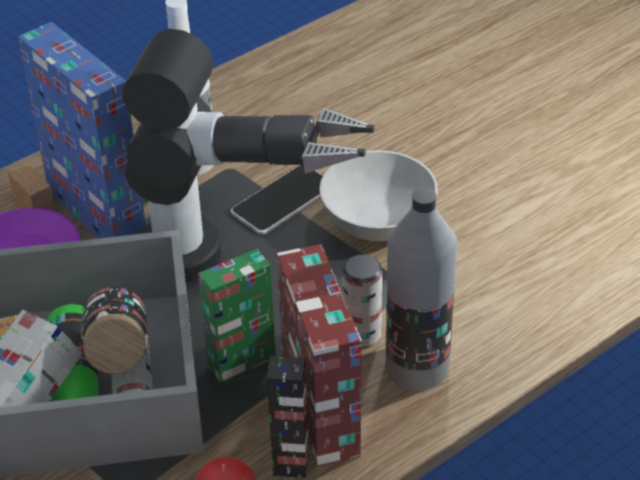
**Question:** Of the two, the bowl at pixel <373, 192> and the box at pixel <238, 315>, which one is farther back?
**Answer:** The bowl

**Question:** How far off is the phone at pixel <279, 200> from whoever took this picture?
**Answer:** 2.22 m

**Question:** Hey, how wide's the box at pixel <238, 315>?
**Answer:** 0.09 m

**Question:** How far away does the can at pixel <364, 296> sit from the point where this was shot?
**Answer:** 1.93 m

**Question:** how far apart the can at pixel <364, 296> and the bowl at pixel <373, 192>
**Answer:** 0.33 m

